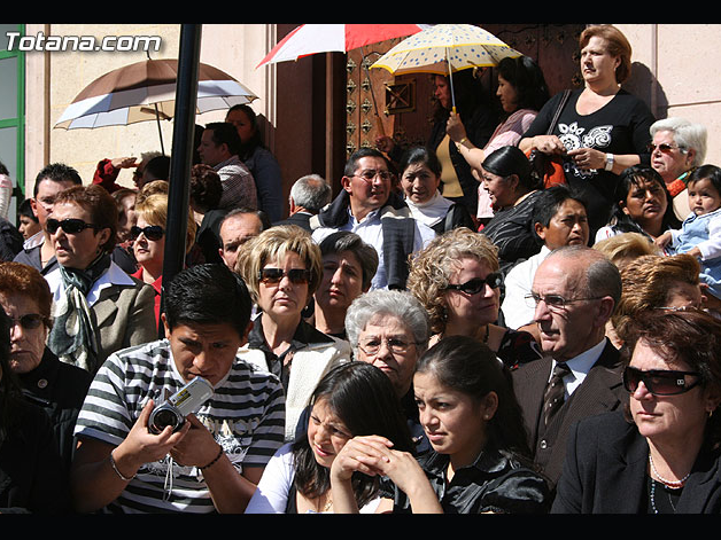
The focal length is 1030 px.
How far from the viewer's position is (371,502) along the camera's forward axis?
11.2ft

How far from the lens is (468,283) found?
192 inches

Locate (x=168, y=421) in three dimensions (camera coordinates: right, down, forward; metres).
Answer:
(-0.62, 0.49, 3.30)

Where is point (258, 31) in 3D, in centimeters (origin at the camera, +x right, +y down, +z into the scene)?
(-96, -226, 973)

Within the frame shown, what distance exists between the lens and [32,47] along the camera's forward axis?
11.8m

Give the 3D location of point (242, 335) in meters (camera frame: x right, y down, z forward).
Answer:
(-0.43, 0.24, 3.77)

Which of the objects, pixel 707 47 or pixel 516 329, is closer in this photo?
pixel 516 329

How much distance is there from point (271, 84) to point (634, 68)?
3.49 m

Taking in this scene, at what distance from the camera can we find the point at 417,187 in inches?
269

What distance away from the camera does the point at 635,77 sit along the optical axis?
768 centimetres

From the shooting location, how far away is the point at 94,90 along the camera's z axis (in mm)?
8702

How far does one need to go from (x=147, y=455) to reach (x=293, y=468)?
51 cm

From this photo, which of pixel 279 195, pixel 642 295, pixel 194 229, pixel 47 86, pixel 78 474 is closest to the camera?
pixel 78 474

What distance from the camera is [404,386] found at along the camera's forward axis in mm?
4328

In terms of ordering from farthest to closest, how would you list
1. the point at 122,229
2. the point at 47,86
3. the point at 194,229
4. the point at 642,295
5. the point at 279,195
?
the point at 47,86 → the point at 279,195 → the point at 122,229 → the point at 194,229 → the point at 642,295

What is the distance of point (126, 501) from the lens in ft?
11.8

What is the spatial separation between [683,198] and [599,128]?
734 millimetres

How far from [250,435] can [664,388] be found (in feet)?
4.79

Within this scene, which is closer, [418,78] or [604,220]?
[604,220]

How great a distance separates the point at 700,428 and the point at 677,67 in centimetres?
495

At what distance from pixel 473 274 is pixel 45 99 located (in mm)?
8096

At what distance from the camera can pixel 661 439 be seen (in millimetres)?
3186

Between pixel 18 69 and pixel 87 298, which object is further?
pixel 18 69
